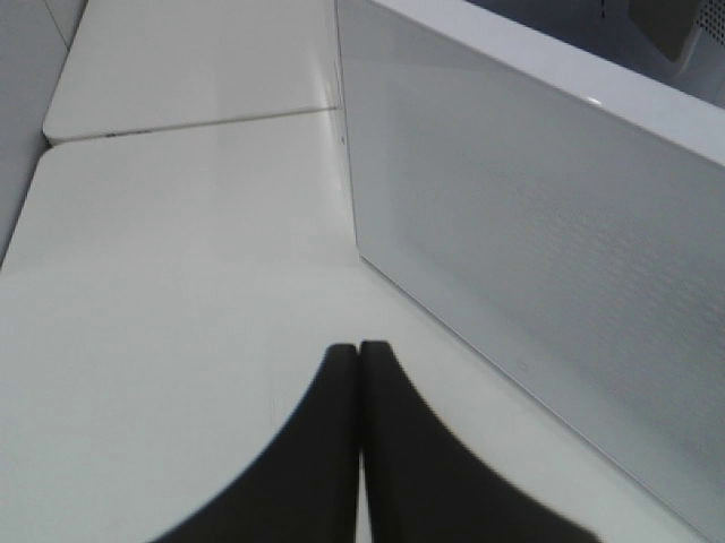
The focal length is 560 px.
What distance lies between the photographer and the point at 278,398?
43.4 cm

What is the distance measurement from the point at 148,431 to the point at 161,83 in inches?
18.14

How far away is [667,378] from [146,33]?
772mm

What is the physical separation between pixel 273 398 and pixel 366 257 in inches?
5.85

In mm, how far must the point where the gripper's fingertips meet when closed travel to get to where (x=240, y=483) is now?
53

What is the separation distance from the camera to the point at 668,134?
216 millimetres

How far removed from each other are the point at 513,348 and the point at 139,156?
0.458 metres

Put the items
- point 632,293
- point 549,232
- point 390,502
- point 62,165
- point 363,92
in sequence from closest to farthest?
point 390,502
point 632,293
point 549,232
point 363,92
point 62,165

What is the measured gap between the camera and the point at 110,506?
394 mm

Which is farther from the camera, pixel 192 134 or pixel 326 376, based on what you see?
pixel 192 134

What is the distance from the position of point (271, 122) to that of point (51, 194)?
0.247 m

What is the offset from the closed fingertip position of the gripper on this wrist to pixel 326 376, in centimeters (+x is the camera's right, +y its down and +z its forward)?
(-0.6, -0.8, -1.9)

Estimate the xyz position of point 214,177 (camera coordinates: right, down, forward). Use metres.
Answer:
(-0.156, -0.075, 0.600)

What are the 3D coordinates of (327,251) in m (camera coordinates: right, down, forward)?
(-0.030, 0.005, 0.523)

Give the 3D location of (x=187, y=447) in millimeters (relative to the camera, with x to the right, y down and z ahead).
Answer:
(-128, 148, 416)

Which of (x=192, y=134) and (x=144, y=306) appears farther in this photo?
(x=192, y=134)

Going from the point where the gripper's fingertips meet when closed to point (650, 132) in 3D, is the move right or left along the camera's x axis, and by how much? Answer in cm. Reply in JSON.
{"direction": "right", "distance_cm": 11.3}

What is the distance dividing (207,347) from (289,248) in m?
0.119

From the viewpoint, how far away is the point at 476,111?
0.288 m

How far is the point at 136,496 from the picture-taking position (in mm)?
396

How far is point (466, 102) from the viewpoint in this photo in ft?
0.953

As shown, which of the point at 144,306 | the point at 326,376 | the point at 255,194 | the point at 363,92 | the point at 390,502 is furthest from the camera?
the point at 255,194

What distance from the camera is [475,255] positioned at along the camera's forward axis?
36.3 centimetres

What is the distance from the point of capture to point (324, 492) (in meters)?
0.068

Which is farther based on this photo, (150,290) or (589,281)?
(150,290)

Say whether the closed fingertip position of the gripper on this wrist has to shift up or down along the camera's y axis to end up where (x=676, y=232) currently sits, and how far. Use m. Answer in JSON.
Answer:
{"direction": "up", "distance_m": 0.038}

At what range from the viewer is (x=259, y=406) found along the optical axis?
431 millimetres
